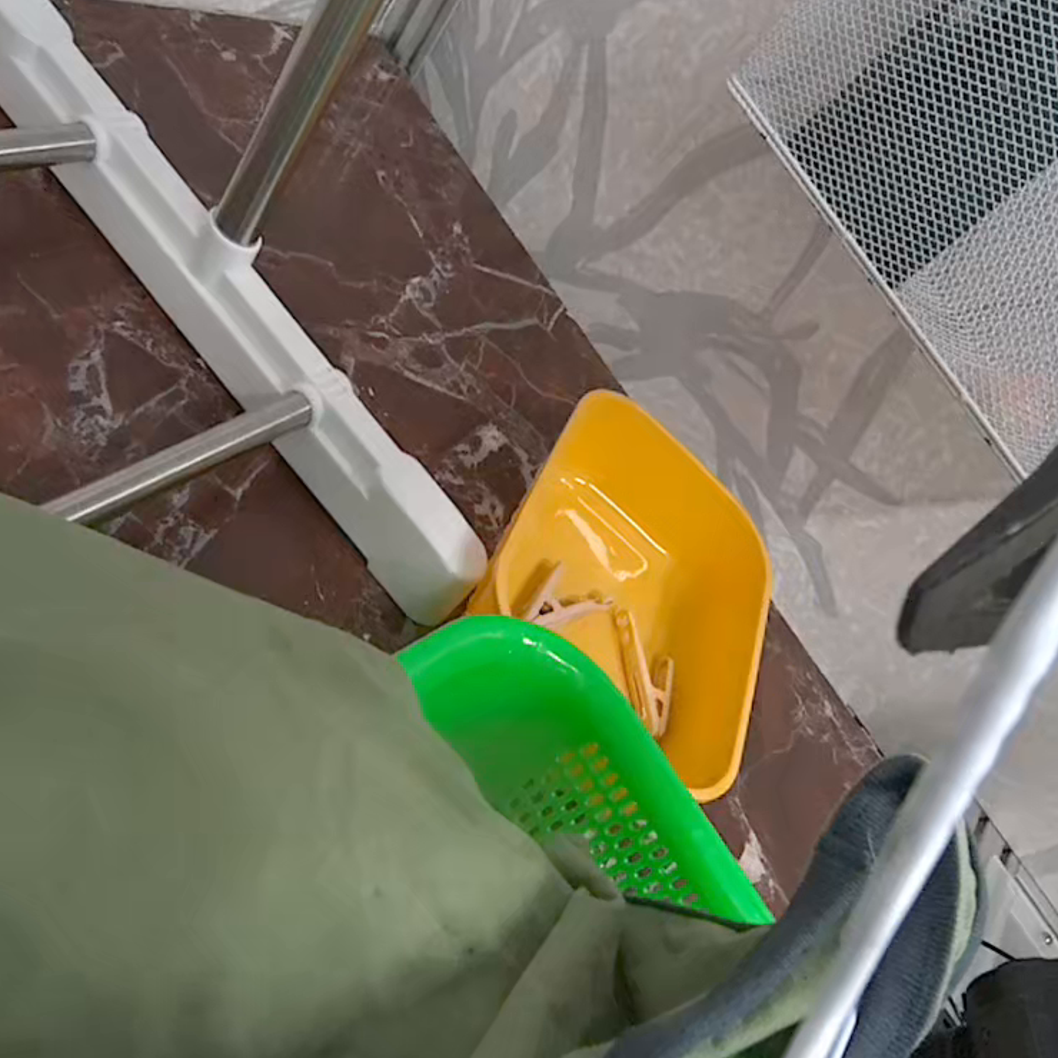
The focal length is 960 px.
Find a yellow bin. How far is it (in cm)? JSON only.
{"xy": [652, 541], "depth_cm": 65.3}
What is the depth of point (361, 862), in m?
0.26
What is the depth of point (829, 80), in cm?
55.6
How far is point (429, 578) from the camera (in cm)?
48.1
